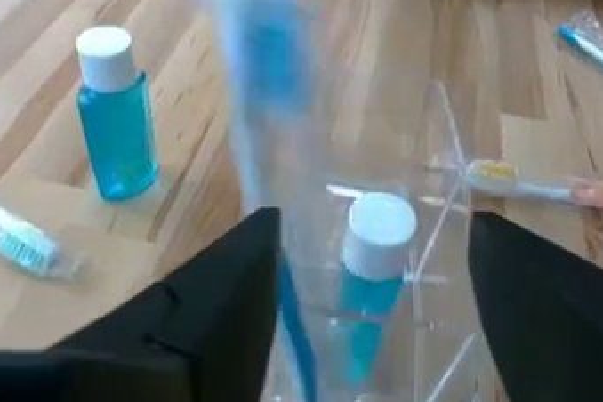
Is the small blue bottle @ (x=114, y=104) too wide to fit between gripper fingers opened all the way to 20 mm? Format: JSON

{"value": true}

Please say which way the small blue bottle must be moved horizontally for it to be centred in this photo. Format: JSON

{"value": "right"}

